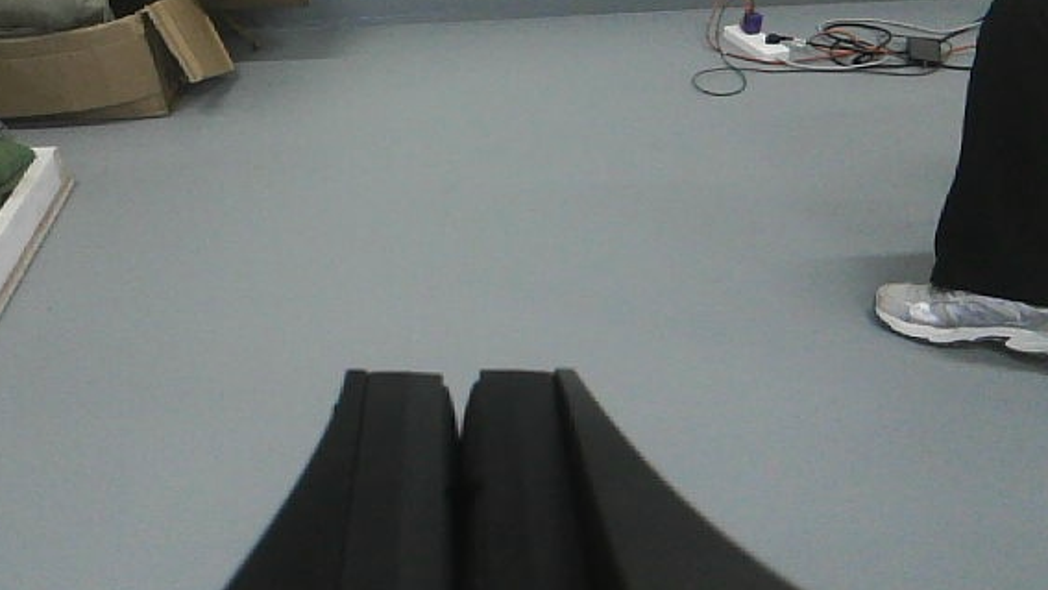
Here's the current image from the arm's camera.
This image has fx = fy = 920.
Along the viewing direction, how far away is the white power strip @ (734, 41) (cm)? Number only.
252

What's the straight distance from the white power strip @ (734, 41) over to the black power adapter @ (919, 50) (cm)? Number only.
47

